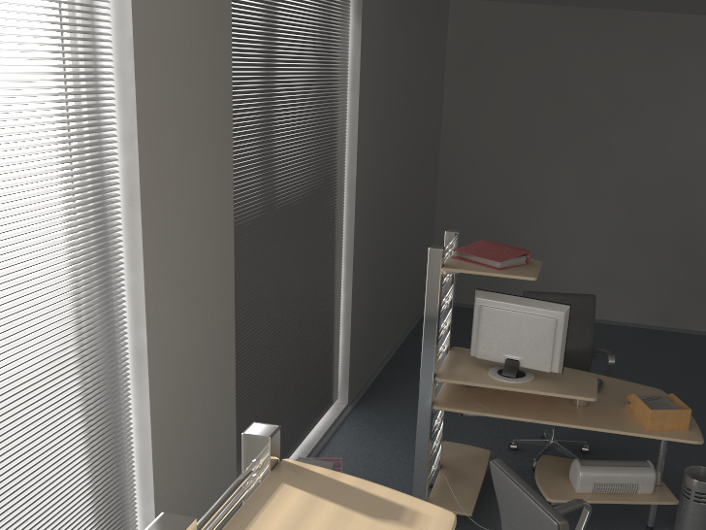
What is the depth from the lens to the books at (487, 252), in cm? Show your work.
Edge pixels: (458, 247), (528, 264)
True size across the view ≈ 37.6 cm
Size in the image = sqrt((528 - 458)^2 + (264 - 247)^2) = 72 px
Focal length ≈ 860 px
Depth = focal length * true size / size in the image = 860 * 37.6 / 72 = 449.1 cm
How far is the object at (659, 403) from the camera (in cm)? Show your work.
Edge pixels: (629, 395), (691, 414)
True size across the view ≈ 34.4 cm
Size in the image = sqrt((691 - 629)^2 + (414 - 395)^2) = 65 px
Depth = focal length * true size / size in the image = 860 * 34.4 / 65 = 455.1 cm
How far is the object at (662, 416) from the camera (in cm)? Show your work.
Edge pixels: (625, 407), (691, 413)
True size across the view ≈ 35.1 cm
Size in the image = sqrt((691 - 625)^2 + (413 - 407)^2) = 66 px
Depth = focal length * true size / size in the image = 860 * 35.1 / 66 = 457.4 cm
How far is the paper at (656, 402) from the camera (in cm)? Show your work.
Edge pixels: (639, 397), (677, 408)
True size across the view ≈ 20.7 cm
Size in the image = sqrt((677 - 639)^2 + (408 - 397)^2) = 40 px
Depth = focal length * true size / size in the image = 860 * 20.7 / 40 = 445.1 cm
